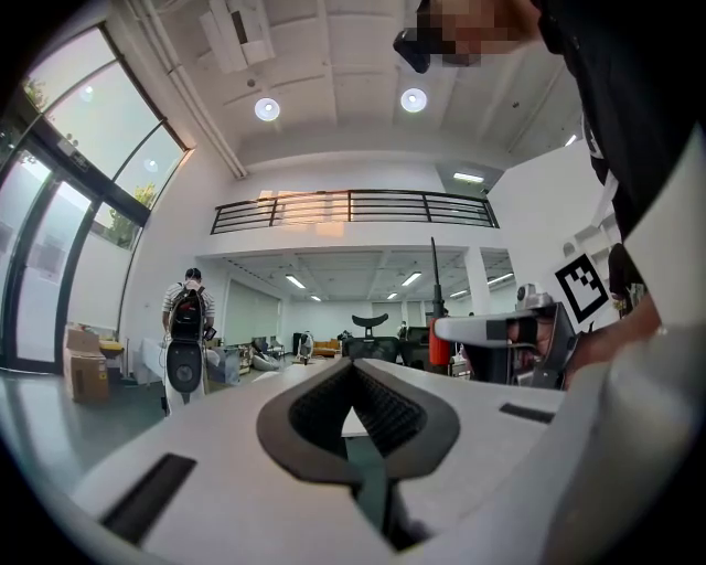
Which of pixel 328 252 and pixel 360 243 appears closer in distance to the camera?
pixel 360 243

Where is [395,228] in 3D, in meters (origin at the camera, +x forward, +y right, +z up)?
(2.673, 0.712, 0.854)

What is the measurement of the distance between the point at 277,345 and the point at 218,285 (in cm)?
387.6

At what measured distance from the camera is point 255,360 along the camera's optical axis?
464.8 centimetres

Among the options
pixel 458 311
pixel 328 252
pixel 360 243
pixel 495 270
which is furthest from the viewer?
pixel 458 311

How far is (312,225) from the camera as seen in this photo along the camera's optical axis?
2730 millimetres

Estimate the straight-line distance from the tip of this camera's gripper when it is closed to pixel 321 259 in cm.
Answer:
371.0

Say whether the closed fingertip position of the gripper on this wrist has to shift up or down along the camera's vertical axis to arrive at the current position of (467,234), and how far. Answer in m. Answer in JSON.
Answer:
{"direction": "up", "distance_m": 0.881}

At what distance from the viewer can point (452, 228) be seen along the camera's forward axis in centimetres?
265.3

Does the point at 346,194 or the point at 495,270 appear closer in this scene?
the point at 346,194

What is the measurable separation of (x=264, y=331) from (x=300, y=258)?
3.913 meters

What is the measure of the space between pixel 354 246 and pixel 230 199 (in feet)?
11.296

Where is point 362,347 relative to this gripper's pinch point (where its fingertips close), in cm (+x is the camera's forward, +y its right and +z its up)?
(135.8, 8.0, -56.6)

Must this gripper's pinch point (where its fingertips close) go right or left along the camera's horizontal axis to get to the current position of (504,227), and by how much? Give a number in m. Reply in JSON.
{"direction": "right", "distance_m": 3.021}

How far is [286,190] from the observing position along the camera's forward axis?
3.331 meters

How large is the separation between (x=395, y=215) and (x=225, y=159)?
165.66 inches

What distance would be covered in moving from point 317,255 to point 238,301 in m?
2.962

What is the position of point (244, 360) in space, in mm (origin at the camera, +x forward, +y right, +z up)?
(4316, -3341, -2482)

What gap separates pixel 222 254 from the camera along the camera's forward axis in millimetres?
2754

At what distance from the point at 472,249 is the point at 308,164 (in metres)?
4.060

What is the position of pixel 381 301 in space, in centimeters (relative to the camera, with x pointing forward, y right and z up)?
(664.1, 114.4, -88.7)

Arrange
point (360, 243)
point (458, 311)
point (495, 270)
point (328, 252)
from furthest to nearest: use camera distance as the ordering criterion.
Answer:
point (458, 311)
point (495, 270)
point (328, 252)
point (360, 243)

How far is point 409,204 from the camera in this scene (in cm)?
305.6

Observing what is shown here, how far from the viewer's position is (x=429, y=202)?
3.047m

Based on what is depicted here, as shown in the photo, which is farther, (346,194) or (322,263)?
(322,263)

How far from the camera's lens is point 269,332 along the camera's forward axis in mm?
6183

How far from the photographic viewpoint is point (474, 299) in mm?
2471
